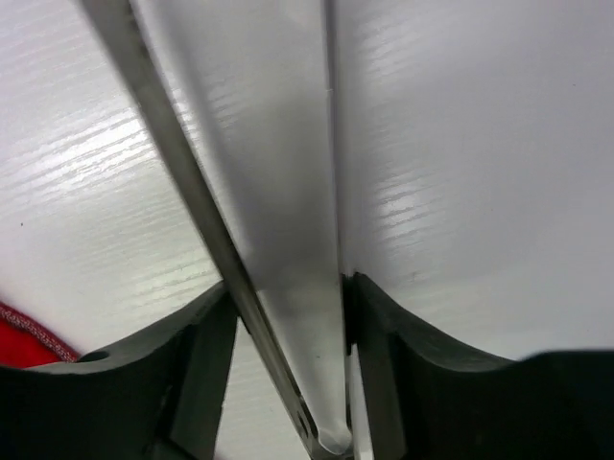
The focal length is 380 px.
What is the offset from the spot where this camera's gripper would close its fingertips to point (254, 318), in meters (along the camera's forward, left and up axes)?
(0.004, 0.017, -0.015)

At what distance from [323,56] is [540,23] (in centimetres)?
6.8

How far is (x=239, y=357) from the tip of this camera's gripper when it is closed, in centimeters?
4.5

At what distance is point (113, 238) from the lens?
143mm

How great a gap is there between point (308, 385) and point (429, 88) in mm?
131

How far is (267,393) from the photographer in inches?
6.83

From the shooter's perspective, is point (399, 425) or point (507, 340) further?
point (507, 340)

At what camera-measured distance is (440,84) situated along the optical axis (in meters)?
0.123

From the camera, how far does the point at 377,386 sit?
0.303ft

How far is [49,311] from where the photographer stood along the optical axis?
156 millimetres

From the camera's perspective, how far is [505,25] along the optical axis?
11.7cm

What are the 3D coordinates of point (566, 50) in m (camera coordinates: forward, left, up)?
(0.120, -0.082, 0.058)

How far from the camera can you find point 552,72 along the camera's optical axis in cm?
12.2

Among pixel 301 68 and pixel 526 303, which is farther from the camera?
pixel 526 303

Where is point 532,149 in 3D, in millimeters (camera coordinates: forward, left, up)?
(132, -79, 29)

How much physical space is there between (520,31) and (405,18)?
0.037m

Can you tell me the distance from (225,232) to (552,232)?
0.125m

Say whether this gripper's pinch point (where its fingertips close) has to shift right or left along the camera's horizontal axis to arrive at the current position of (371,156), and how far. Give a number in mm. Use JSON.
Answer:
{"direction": "right", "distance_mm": 27}

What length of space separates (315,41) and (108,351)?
10.3 cm

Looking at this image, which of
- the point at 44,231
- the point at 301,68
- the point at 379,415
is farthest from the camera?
the point at 44,231

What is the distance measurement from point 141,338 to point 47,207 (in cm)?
8.6

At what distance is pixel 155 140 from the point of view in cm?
12.8

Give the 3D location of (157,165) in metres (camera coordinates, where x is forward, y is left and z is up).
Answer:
(0.133, 0.053, 0.024)

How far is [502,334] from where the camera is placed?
0.163 meters

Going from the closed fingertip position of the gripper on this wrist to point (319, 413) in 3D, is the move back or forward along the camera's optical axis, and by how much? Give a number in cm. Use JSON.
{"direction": "forward", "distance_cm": 2.7}

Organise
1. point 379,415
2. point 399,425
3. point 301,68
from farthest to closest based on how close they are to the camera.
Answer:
1. point 301,68
2. point 379,415
3. point 399,425
